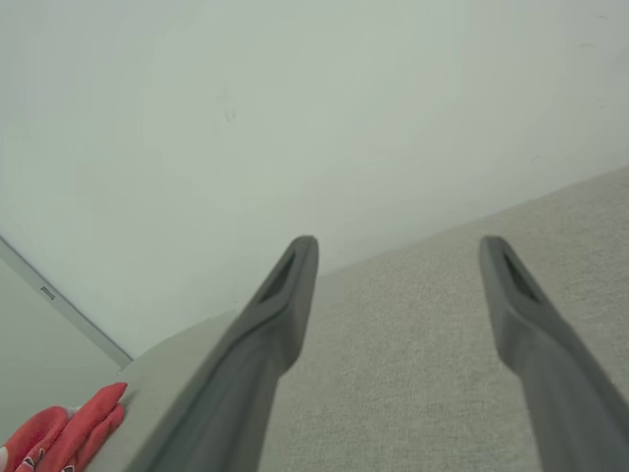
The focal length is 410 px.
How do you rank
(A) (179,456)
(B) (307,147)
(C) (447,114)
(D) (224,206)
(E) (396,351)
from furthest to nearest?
1. (D) (224,206)
2. (B) (307,147)
3. (C) (447,114)
4. (E) (396,351)
5. (A) (179,456)

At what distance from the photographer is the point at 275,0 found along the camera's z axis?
555 mm

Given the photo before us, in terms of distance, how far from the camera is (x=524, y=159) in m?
0.535

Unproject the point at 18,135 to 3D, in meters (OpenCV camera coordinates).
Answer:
(-0.553, -0.191, 0.863)

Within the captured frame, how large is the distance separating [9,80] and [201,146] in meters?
0.375

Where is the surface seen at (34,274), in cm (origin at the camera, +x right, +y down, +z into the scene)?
(-64.8, 8.8, 107.7)

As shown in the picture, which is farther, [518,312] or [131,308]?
[131,308]

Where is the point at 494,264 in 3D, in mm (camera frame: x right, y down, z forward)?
(40, 7, 86)

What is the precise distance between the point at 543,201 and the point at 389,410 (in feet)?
0.870

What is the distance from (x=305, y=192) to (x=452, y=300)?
16.01 inches

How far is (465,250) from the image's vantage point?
1.291 feet

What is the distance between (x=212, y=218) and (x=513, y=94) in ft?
1.836

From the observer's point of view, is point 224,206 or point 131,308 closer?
point 224,206

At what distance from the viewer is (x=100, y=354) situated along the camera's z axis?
1125 millimetres

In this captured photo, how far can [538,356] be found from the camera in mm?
68

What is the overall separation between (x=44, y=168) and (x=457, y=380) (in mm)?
904

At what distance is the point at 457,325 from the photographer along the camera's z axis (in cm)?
30.4

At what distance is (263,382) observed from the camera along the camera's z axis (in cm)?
7.6

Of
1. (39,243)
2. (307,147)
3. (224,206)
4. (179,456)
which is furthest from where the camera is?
(39,243)

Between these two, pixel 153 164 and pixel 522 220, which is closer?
pixel 522 220

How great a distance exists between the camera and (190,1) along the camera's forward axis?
0.599 metres

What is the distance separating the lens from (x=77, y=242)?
0.976m

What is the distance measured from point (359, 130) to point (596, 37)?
13.14 inches
